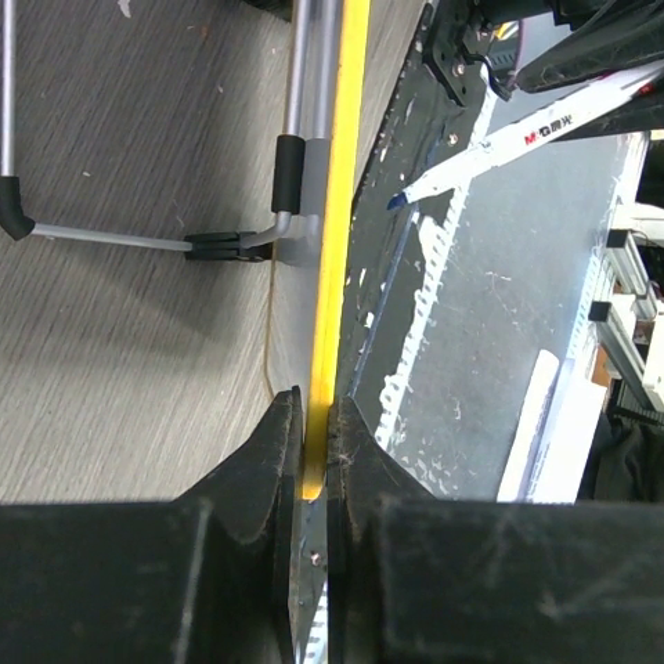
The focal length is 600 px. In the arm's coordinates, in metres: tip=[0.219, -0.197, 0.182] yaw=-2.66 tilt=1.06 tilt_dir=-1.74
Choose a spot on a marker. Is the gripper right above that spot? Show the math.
Marker: pixel (616, 89)
Spot straight below the gripper: (30, 348)
Error right in the image ≈ 0.085 m
Error up in the image ≈ 0.087 m
Image right, in the arm's axes = (cos(yaw), sin(yaw)) = (cos(-2.66), sin(-2.66)) = (-0.886, -0.463)
Image up, in the arm's axes = (-sin(yaw), cos(yaw)) = (0.463, -0.886)
Move = error right × image right + error up × image up = 0.085 × (-0.886, -0.463) + 0.087 × (0.463, -0.886) = (-0.035, -0.116) m
Target = tip + move = (0.219, -0.197) + (-0.035, -0.116) = (0.184, -0.313) m
Length of the move = √((-0.035)² + (-0.116)²) = 0.121 m
Lined up (within 0.02 m)? 0.121 ≥ 0.02, so no
